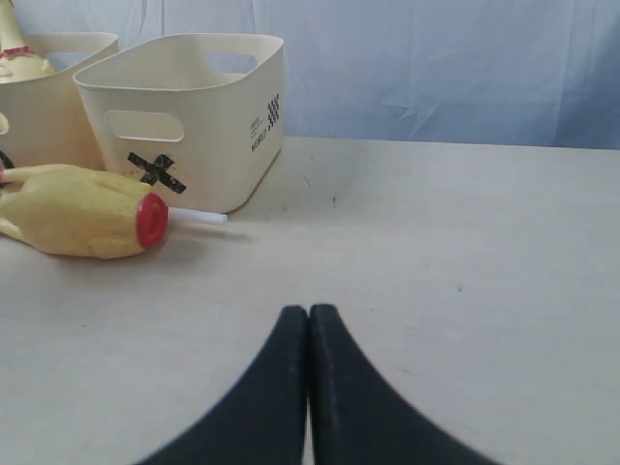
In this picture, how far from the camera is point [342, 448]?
approximately 62mm
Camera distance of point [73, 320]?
approximately 390mm
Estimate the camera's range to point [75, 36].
approximately 658mm
